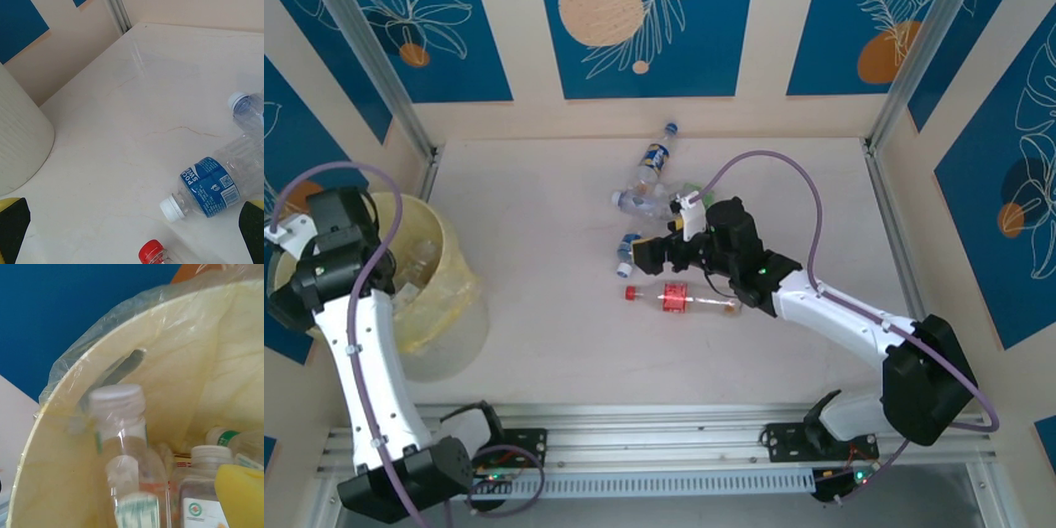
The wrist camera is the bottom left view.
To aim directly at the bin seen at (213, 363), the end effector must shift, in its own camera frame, up.
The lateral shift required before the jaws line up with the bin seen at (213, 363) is 9.7 cm right.
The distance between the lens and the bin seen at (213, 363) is 19.4 cm.
